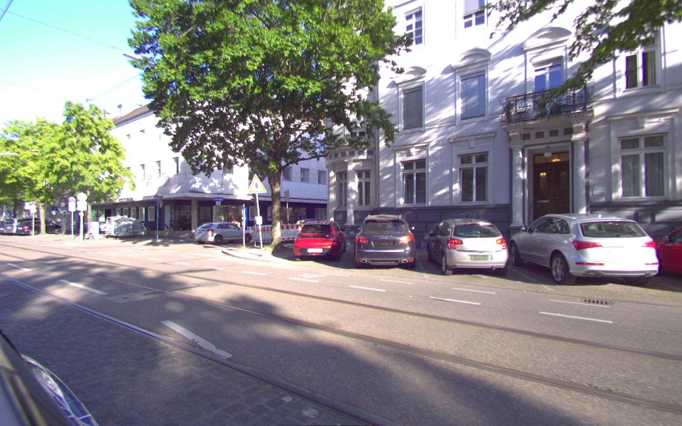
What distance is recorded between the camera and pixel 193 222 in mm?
28576

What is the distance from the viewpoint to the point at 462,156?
1569cm

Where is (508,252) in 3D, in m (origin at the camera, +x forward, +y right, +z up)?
(9.29, 4.52, -1.05)

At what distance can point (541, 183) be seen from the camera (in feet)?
51.3

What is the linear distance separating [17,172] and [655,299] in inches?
1857

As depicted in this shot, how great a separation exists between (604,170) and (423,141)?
7097 millimetres

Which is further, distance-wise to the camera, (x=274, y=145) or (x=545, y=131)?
(x=274, y=145)

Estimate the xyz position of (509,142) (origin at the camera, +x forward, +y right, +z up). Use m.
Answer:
(14.58, 7.16, 2.79)

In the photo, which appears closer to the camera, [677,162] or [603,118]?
[677,162]

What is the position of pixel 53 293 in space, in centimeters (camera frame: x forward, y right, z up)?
(792, -631, -176)

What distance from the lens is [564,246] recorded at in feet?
27.6

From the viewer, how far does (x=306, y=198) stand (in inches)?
1463

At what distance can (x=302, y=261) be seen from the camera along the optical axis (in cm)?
1271

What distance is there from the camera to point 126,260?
15.4 m

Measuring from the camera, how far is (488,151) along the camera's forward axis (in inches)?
592

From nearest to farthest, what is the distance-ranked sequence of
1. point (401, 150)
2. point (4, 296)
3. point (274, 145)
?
point (4, 296), point (274, 145), point (401, 150)

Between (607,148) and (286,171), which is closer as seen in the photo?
(607,148)

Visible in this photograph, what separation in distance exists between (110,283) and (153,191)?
84.8ft

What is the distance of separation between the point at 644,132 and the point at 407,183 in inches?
367

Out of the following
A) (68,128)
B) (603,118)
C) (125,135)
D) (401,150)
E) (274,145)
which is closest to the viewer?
(603,118)

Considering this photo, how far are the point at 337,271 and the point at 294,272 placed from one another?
1444 millimetres

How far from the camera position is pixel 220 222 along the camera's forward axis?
32.4m

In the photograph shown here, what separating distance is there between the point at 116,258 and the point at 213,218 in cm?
1561
